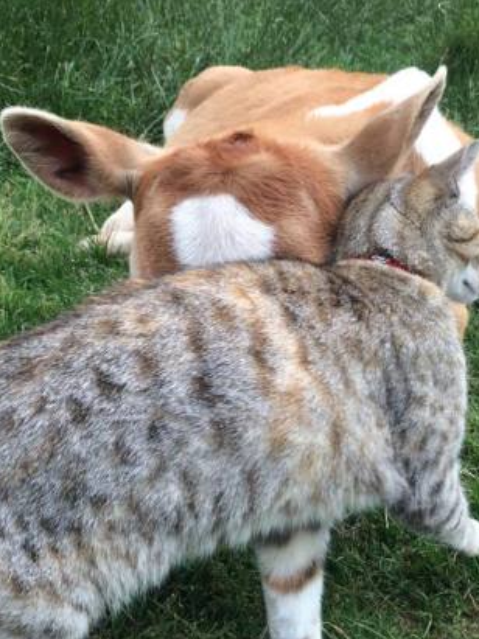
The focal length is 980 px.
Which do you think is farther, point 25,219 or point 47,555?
point 25,219

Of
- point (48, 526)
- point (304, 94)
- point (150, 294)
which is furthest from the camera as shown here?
point (304, 94)

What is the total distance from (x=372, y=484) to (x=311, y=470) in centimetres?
22

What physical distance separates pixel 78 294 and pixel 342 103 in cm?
134

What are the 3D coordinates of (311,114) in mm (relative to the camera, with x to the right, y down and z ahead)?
(286, -812, 3844)

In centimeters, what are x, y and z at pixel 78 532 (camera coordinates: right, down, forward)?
(-31, 40, 191)

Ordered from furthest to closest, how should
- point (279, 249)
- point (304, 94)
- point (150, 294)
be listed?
point (304, 94)
point (279, 249)
point (150, 294)

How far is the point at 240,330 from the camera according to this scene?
2.18m

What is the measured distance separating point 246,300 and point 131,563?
2.06 ft

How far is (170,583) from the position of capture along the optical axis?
9.24ft

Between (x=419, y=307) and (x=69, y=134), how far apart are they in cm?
128

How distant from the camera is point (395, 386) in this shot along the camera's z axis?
7.84ft

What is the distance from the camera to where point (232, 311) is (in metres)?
2.21

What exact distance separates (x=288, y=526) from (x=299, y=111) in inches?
82.9

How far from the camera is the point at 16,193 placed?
193 inches

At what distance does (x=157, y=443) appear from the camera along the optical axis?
197 centimetres

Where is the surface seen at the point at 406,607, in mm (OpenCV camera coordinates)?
(468, 803, 2782)

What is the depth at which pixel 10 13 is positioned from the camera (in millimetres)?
5406

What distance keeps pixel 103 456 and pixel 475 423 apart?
1.84 m

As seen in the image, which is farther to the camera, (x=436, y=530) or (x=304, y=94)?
(x=304, y=94)

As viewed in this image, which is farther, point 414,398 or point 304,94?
point 304,94

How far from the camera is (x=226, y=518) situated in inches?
84.4

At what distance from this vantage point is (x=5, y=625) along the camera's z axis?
186 cm
